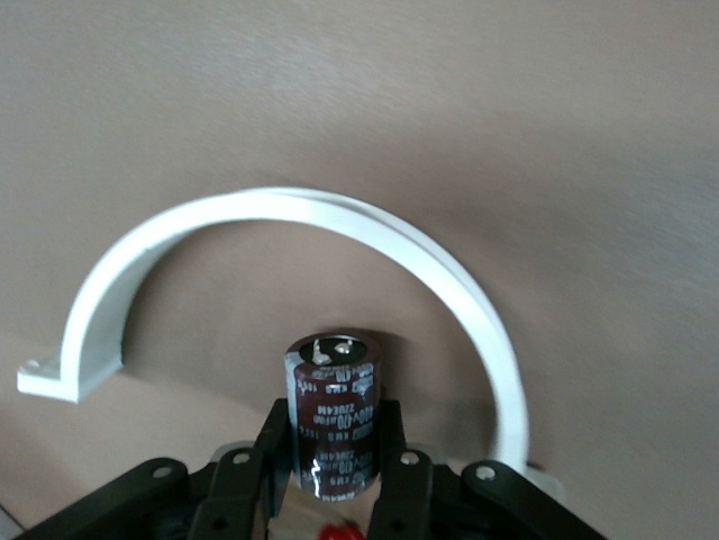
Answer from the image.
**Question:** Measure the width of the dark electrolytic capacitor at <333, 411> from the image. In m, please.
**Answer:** About 0.027 metres.

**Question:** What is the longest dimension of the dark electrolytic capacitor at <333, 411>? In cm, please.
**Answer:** It's 5.3 centimetres long.

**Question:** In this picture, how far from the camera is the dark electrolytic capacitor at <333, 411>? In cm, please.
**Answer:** Its depth is about 12.9 centimetres.

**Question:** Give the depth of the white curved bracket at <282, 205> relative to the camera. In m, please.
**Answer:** Somewhere near 0.125 metres.

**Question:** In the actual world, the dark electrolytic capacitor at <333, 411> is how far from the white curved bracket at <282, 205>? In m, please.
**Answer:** My estimate is 0.062 metres.

